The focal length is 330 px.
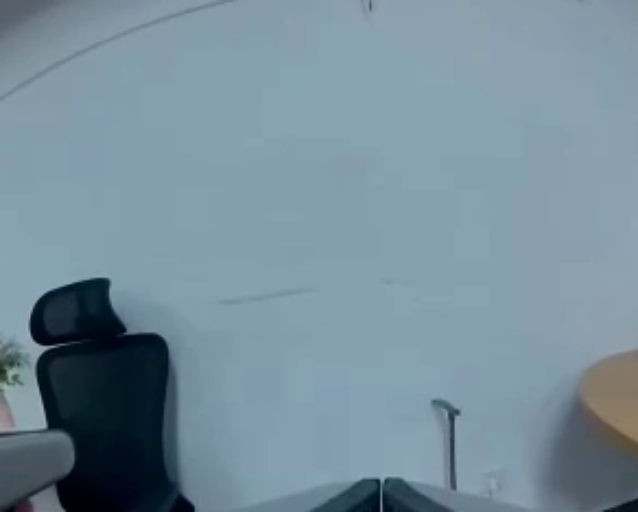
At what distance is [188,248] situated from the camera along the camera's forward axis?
1.001m

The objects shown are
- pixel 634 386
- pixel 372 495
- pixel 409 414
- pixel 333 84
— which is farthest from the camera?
pixel 333 84

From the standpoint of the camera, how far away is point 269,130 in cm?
101.1

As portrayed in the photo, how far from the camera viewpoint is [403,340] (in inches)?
35.06

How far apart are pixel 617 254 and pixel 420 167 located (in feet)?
2.370

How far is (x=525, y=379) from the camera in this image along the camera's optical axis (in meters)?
0.824

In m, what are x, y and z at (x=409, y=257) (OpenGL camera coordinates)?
(0.254, 0.002, -0.916)

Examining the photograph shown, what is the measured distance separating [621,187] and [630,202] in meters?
0.063

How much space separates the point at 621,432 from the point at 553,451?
1.886ft

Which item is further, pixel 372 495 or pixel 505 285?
pixel 505 285

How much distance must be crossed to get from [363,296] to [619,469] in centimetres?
116.0

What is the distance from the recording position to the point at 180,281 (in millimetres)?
993

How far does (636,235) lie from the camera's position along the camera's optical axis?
0.825 meters

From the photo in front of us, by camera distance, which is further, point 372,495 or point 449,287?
point 449,287

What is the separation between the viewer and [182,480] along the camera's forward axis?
0.923 metres

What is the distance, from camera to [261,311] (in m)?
0.951

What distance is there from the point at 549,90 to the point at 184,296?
1.343 m

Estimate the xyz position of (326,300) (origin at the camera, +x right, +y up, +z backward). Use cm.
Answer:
(2.0, -12.5, -93.1)

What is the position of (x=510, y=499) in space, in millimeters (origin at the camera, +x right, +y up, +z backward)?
(611, -793, -772)

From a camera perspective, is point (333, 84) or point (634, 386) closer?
point (634, 386)

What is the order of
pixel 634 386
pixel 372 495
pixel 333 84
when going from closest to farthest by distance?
pixel 372 495
pixel 634 386
pixel 333 84

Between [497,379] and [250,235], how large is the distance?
2.788 ft

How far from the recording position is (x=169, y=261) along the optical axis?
3.297 ft
